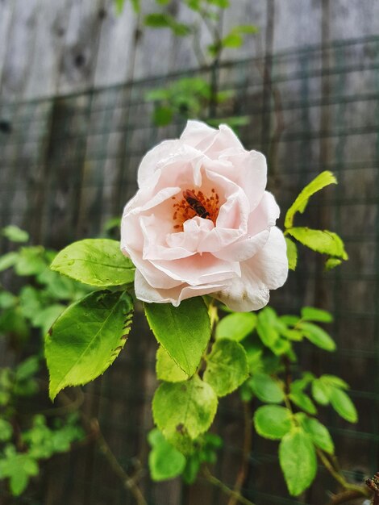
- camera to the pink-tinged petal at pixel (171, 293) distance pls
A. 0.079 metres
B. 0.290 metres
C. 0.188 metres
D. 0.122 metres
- C.
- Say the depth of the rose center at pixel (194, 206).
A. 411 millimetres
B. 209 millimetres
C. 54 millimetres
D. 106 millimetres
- B.
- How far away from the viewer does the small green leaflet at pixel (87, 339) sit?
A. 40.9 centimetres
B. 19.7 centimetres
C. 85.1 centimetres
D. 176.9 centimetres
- B.
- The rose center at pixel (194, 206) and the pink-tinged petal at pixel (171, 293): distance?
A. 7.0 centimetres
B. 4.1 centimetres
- B.
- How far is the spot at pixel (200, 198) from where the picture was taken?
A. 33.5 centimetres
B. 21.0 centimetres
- B.
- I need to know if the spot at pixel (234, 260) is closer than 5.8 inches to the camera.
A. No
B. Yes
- A.
